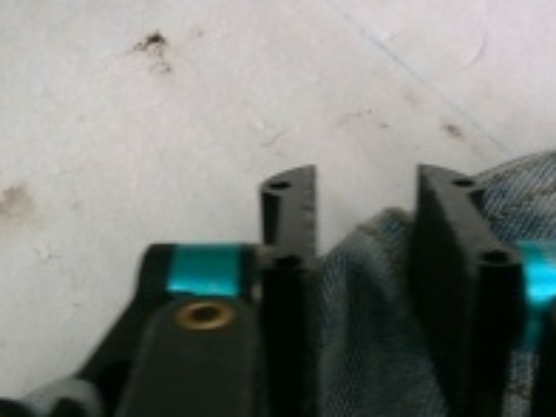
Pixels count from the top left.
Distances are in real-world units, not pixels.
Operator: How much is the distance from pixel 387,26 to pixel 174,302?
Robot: Roughly 0.101 m.
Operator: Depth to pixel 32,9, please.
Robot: Roughly 0.165 m from the viewpoint.
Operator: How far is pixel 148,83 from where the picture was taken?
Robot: 0.152 m.
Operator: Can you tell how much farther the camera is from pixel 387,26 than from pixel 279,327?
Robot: Pixel 387,26 is farther by 0.068 m.
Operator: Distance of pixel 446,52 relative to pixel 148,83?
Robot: I get 0.071 m.
